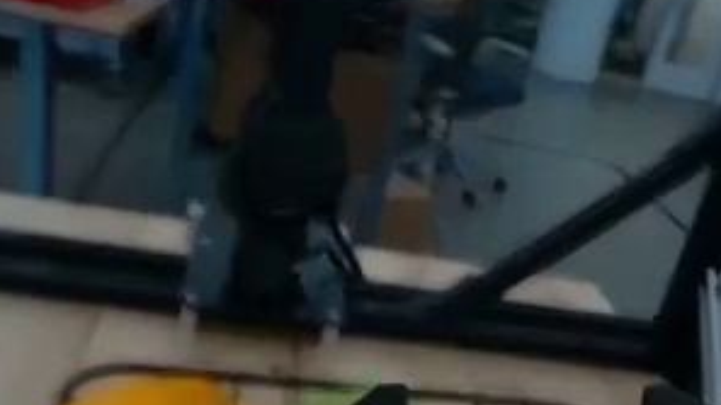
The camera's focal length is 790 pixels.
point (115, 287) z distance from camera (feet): 2.0
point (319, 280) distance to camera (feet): 2.1
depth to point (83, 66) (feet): 13.2
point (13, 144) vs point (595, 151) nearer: point (13, 144)
